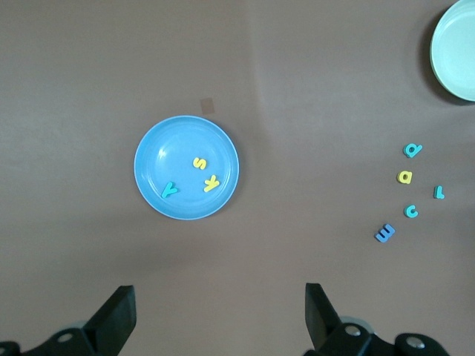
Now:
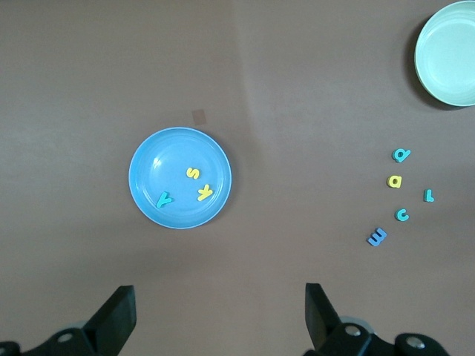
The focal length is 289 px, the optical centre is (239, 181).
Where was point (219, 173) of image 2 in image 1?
[226, 164]
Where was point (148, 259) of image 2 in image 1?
[152, 250]
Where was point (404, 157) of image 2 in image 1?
[415, 152]
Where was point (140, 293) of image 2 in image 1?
[143, 284]
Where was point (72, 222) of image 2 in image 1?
[75, 211]
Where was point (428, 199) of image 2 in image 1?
[438, 196]
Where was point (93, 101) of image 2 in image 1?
[99, 87]
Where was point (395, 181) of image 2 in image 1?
[405, 177]
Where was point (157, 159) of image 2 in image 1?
[163, 148]
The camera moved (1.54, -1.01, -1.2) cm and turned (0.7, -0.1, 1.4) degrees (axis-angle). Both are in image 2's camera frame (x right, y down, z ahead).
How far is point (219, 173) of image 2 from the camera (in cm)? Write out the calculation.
In image 1: (226, 164)
Lens distortion: small
Without the rotation = (226, 164) rotated by (-0.7, 0.1, -1.4) degrees = (226, 168)
Parallax in x = 226 − 219 = 7 px, too small to triangulate
Depth ≈ 57.2 cm
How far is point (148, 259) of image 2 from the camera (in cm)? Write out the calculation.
In image 1: (152, 250)
Lens distortion: small
Without the rotation = (152, 250) rotated by (-0.7, 0.1, -1.4) degrees = (154, 256)
Parallax in x = 154 − 148 = 6 px, too small to triangulate
Depth ≈ 59.0 cm
